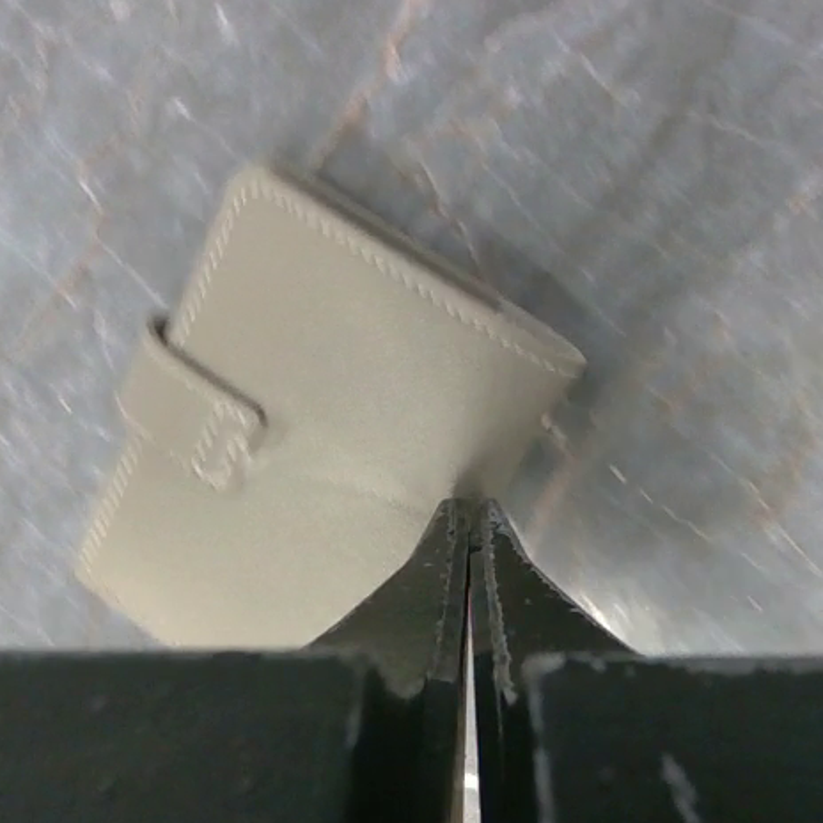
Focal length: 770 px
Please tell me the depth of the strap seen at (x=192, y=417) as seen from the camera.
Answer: 155 mm from the camera.
